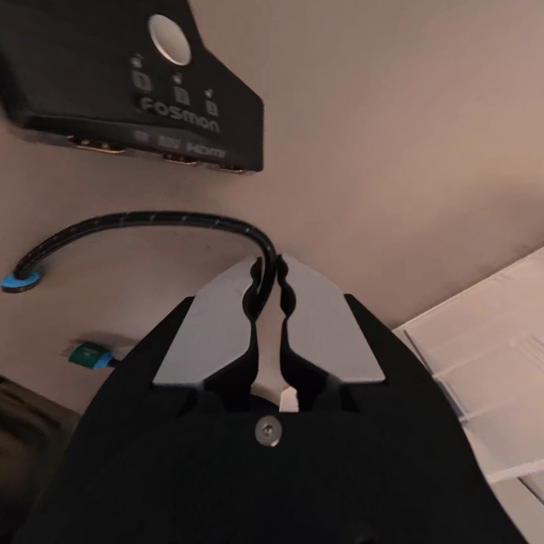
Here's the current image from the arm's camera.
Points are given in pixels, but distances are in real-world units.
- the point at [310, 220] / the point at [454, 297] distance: 0.122 m.
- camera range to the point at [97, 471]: 0.047 m.
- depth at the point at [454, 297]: 0.168 m.
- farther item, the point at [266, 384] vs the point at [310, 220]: The point at [266, 384].
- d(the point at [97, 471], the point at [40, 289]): 0.214 m.
